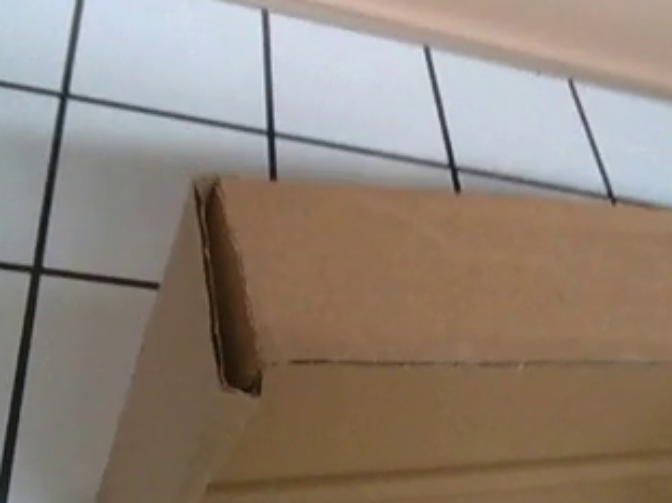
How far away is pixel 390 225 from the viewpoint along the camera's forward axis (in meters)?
0.18

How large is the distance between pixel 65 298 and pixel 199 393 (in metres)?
0.18

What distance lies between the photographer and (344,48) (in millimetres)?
485

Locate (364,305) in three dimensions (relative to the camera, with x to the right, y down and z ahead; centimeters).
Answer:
(0.5, 1.0, 16.5)

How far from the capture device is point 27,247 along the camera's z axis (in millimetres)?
337

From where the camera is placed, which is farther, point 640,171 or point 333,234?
point 640,171

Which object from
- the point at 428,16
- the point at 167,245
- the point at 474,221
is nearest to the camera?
the point at 474,221

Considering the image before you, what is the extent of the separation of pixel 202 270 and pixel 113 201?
21.0cm

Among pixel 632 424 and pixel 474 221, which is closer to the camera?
pixel 474 221

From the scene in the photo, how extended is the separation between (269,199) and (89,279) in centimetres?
18.2

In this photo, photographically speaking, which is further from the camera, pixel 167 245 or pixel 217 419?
pixel 167 245

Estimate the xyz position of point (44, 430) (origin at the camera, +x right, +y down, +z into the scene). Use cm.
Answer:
(-10.2, 6.3, 29.4)

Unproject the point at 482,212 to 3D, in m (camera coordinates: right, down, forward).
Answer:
(0.034, -0.009, 0.200)

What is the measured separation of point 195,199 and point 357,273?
3.7 centimetres

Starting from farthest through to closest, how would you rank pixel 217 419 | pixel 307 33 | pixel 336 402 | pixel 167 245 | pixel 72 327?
pixel 307 33
pixel 167 245
pixel 72 327
pixel 336 402
pixel 217 419

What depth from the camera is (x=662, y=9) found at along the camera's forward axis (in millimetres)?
556

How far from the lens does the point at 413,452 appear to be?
1.030 ft

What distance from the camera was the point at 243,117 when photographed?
0.42 metres

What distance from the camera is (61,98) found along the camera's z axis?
0.39 m

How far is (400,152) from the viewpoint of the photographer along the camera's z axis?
44.8 centimetres

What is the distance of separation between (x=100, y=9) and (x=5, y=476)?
0.829ft

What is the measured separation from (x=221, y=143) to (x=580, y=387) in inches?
7.94

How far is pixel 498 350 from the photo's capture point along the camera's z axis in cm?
16.8
